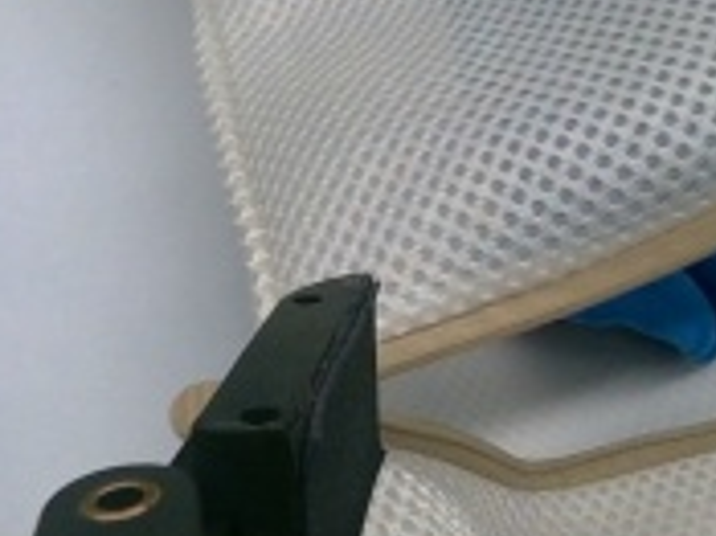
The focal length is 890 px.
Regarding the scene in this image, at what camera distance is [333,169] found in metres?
0.17

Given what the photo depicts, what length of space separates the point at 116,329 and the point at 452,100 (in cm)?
10.1

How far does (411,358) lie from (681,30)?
0.263 feet

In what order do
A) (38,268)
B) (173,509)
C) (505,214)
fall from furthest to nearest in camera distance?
(38,268) > (505,214) > (173,509)

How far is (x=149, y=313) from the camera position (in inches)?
8.75

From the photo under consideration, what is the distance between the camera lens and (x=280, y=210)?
0.555 feet

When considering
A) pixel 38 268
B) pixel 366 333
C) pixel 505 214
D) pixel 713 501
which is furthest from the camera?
pixel 38 268

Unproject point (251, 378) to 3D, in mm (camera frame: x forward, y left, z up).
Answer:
(83, 9, -10)

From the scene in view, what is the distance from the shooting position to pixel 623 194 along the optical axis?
0.14 m

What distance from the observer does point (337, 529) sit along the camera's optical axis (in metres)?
0.08

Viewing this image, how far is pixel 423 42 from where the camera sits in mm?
181

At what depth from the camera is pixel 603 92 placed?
0.15m

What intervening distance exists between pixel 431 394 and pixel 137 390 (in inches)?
2.57

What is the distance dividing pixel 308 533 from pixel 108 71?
0.815 feet

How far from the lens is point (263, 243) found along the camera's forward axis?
0.17 m

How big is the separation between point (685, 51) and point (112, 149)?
170mm

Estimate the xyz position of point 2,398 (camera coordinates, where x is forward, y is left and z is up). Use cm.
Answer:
(20.6, 7.6, -2.9)

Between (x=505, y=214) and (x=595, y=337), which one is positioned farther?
(x=595, y=337)

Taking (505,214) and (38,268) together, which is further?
(38,268)

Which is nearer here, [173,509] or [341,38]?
[173,509]

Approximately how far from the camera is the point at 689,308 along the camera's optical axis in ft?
0.65

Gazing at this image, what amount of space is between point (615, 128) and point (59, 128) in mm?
184

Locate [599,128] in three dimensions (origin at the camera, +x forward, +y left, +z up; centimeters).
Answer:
(14.7, -4.1, 2.4)
